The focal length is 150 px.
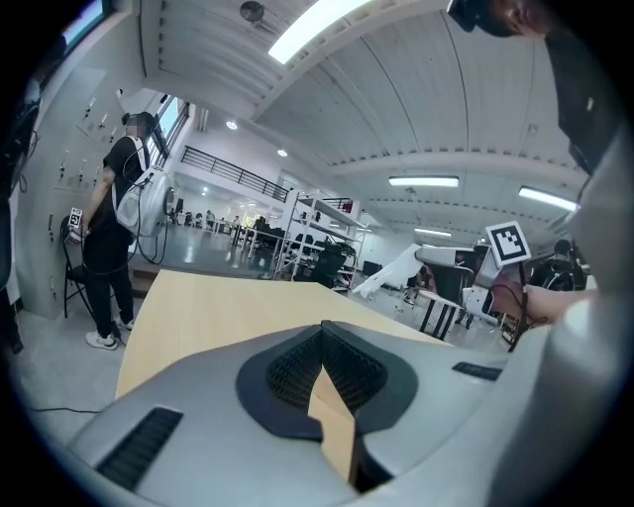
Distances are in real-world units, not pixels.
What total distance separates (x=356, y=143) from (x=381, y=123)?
2.039ft

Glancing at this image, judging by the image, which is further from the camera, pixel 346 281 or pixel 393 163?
pixel 346 281

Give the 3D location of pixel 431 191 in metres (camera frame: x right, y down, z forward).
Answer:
(2.460, -1.349, 2.715)

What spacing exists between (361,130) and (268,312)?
2.53 metres

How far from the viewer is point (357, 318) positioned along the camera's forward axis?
0.69 metres

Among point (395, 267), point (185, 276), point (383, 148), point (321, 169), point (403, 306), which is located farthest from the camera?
point (403, 306)

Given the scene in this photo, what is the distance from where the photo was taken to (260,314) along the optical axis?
48.6 cm

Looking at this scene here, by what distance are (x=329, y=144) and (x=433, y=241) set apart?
16.664ft

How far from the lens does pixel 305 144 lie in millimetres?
2462

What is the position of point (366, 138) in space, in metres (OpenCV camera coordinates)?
(0.721, -1.780, 1.935)

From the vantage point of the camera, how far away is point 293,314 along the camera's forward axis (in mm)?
571

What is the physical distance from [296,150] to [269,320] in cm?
291.8

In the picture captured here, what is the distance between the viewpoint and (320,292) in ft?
3.16

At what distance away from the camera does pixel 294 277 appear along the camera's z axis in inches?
89.47

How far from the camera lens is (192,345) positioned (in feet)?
0.80

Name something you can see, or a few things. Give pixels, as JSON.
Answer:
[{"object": "tissue", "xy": [388, 276]}]

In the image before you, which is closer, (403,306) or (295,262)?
(295,262)

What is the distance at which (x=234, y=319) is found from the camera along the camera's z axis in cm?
40.5
